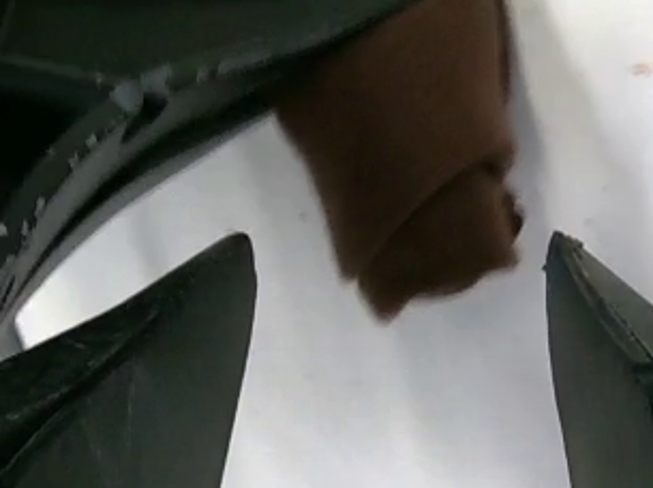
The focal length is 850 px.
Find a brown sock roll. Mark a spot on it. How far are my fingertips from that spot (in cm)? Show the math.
Where the fingertips would meet: at (395, 258), depth ≈ 14.9 cm
Brown sock roll: at (397, 120), depth ≈ 16.1 cm
Ahead = object depth − fingertip depth = 16.1 − 14.9 = 1.2 cm
Right of the fingertips ≈ 0.0 cm
Down from the fingertips ≈ -2.5 cm
Distance = √(ahead² + right² + down²) = √(1.2² + 0.0² + (-2.5)²) = 2.8 cm
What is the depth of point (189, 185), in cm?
25.1
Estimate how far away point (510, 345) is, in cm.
22.5
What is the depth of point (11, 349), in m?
0.310
